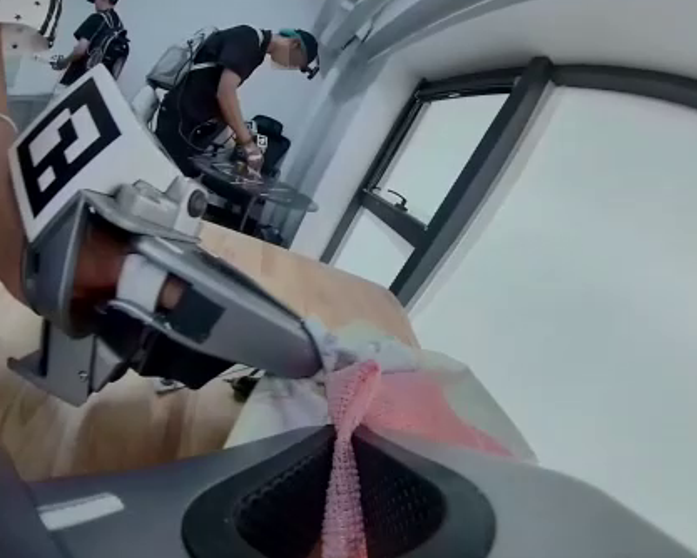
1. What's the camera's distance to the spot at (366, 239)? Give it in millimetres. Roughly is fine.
Around 1586 mm
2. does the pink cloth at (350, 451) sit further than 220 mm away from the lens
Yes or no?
No
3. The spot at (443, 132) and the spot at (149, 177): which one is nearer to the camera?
The spot at (149, 177)
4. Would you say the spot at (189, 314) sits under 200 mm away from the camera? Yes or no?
Yes
